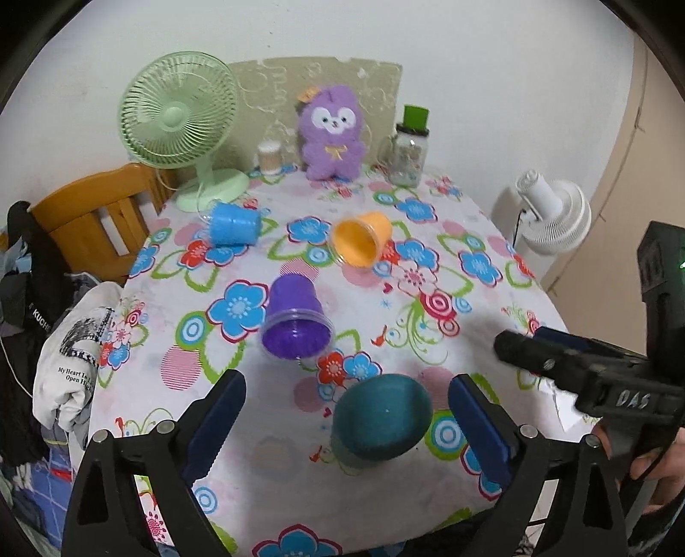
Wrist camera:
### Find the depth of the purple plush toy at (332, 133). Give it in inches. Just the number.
18.4

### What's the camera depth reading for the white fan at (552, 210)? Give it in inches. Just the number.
23.0

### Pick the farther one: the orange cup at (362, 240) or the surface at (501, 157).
surface at (501, 157)

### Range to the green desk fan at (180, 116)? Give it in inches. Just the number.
10.6

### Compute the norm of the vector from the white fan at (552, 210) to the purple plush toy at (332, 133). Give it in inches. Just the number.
26.6

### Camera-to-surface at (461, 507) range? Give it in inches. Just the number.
7.0

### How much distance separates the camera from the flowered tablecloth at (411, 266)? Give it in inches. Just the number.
15.0

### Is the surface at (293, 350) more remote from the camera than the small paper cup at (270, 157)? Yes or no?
no

